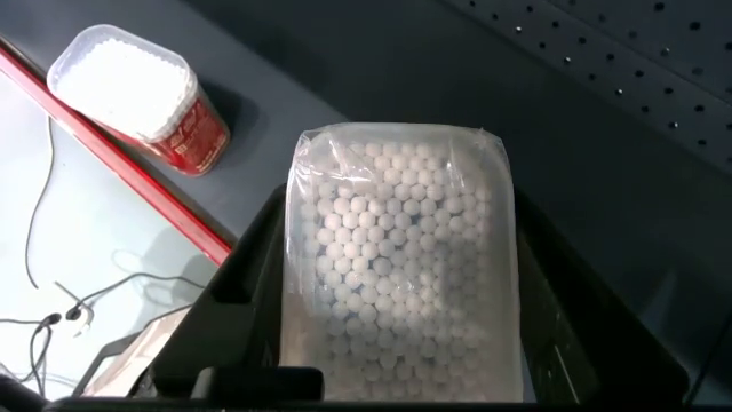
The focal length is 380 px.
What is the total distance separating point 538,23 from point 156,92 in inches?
12.03

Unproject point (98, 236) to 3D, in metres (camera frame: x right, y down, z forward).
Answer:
(-0.835, 0.080, 1.172)

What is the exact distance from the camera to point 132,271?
1177mm

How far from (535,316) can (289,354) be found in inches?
2.35

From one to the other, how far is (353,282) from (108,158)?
0.324 meters

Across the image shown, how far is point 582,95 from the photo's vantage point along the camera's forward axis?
32.1 cm

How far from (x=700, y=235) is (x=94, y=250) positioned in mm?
1414

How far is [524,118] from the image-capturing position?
31.6cm

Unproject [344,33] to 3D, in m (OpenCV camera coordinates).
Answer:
(-0.018, -0.167, 0.352)

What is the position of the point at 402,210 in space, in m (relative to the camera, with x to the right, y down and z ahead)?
(0.009, 0.000, 0.092)

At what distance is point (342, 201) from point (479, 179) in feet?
0.116

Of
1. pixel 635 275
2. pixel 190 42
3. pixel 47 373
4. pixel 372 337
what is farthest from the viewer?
pixel 47 373

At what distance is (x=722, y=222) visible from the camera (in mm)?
287

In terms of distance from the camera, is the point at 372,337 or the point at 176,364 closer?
the point at 176,364

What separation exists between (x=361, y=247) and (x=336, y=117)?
0.250 m

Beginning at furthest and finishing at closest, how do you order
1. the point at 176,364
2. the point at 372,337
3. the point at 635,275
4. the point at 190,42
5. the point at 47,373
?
the point at 47,373 > the point at 190,42 > the point at 635,275 > the point at 372,337 > the point at 176,364

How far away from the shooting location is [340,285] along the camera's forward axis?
0.091 metres

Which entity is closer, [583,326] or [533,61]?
[583,326]

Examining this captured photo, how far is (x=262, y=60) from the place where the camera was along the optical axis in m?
0.347

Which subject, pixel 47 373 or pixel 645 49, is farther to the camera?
pixel 47 373

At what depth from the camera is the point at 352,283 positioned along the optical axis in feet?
0.299

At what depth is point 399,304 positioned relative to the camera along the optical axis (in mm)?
91

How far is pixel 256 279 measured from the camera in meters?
0.085
